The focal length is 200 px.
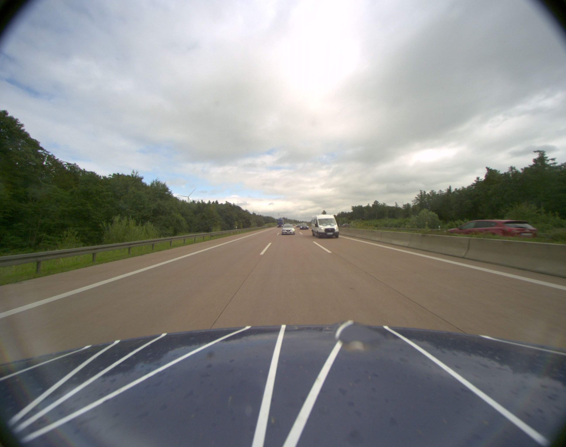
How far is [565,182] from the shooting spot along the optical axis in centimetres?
6632

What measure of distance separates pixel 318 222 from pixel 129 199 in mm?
36069

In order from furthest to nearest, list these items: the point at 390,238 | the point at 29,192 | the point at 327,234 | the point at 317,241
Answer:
1. the point at 29,192
2. the point at 327,234
3. the point at 317,241
4. the point at 390,238

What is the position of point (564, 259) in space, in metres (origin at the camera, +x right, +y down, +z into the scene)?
(7.01, 0.84, 4.98)

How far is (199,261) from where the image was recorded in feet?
30.7

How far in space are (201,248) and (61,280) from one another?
7.71 metres

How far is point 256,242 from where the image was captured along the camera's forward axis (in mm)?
17961

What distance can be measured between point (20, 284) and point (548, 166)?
367ft

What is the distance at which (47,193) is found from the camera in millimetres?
34710

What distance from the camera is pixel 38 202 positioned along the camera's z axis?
35.7 metres

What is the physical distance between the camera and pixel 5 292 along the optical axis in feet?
18.1

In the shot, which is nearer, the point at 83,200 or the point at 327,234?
the point at 327,234

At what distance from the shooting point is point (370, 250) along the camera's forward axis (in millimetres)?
10977

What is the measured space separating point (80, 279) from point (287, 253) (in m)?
8.31

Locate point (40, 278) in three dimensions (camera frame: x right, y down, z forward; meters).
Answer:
(-8.23, 1.78, 6.72)

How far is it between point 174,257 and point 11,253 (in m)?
40.8

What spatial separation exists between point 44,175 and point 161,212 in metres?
24.3

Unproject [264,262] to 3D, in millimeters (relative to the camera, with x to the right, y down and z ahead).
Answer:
(-874, 1589, 8660)

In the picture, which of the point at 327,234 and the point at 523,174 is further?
the point at 523,174

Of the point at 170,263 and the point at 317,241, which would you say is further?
the point at 317,241

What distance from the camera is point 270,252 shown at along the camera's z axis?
11.6 metres

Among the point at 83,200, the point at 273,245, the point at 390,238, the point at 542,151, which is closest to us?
the point at 390,238

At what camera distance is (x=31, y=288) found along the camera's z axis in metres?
5.82
